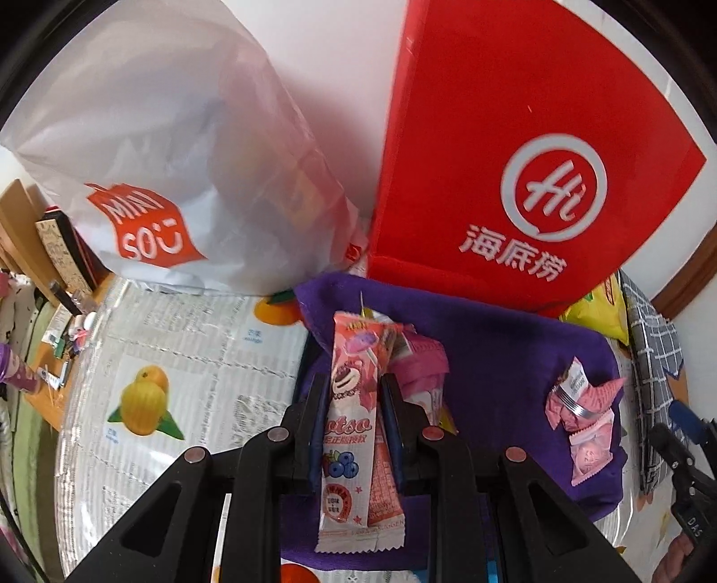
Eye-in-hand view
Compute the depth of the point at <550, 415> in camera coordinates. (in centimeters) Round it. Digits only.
20
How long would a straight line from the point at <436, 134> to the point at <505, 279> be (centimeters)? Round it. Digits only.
14
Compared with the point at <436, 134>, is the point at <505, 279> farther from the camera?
yes
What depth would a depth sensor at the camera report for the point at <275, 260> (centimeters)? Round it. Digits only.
19
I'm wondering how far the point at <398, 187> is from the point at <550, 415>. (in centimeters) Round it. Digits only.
24
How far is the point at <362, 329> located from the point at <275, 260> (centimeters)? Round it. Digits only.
10
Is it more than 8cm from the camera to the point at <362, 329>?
yes
